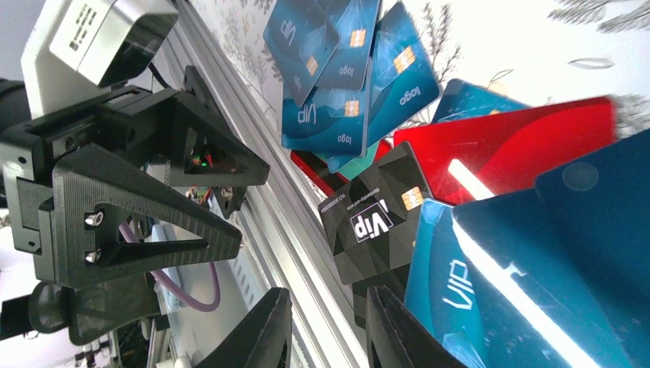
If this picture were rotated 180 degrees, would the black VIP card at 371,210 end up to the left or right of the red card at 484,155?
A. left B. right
B
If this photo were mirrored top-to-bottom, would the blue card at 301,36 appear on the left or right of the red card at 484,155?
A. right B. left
B
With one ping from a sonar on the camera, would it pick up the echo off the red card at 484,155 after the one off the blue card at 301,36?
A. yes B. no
B
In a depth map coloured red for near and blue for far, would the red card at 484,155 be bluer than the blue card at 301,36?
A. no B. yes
A
